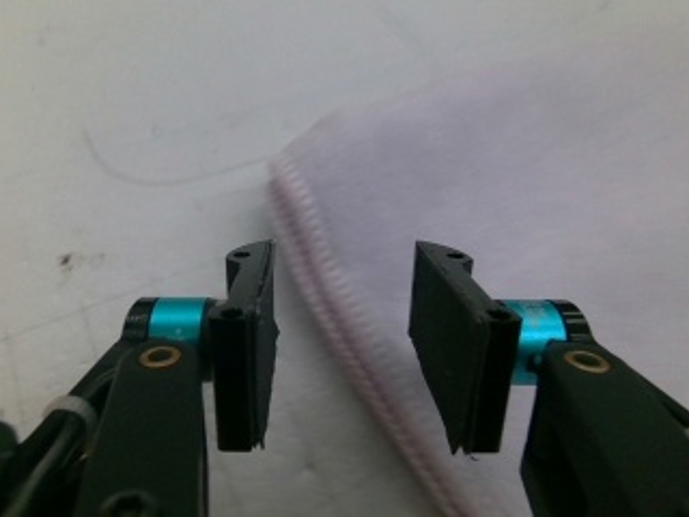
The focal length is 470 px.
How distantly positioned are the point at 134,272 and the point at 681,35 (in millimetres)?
283

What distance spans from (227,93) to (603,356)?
0.156 m

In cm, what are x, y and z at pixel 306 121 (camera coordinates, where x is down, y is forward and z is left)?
(-5.2, 17.6, 1.5)

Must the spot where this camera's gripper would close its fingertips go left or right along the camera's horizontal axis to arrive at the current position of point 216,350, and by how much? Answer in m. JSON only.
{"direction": "left", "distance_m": 0.019}

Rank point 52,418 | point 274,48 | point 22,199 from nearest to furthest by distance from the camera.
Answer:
point 52,418
point 22,199
point 274,48

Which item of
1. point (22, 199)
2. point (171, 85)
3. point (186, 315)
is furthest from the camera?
point (171, 85)

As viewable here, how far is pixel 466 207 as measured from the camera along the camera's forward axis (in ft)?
0.540

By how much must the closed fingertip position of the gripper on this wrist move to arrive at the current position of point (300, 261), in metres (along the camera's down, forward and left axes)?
(-0.007, 0.028, 0.012)

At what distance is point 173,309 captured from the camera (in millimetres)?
78

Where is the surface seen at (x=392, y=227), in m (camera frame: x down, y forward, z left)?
(-0.010, 0.155, -0.015)

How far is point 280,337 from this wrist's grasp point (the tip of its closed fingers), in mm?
26

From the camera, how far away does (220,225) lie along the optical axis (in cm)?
14.5

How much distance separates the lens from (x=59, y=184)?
0.144m

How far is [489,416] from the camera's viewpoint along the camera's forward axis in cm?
7.6

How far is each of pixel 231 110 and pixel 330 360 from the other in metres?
0.104

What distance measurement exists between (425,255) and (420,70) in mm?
136

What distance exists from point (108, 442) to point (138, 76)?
166 millimetres

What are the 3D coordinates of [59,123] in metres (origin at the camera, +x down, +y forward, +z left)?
(-0.048, 0.158, 0.102)

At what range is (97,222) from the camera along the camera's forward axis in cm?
13.8

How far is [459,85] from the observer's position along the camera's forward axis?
0.664 ft

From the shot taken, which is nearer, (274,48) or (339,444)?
(339,444)

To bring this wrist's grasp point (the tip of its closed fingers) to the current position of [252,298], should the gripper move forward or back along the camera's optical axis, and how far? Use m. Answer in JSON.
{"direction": "back", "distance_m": 0.038}

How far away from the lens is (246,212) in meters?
0.149

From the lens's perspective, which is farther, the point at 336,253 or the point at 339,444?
the point at 336,253

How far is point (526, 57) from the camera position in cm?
22.1

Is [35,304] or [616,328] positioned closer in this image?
[35,304]

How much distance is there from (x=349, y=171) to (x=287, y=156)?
23 mm
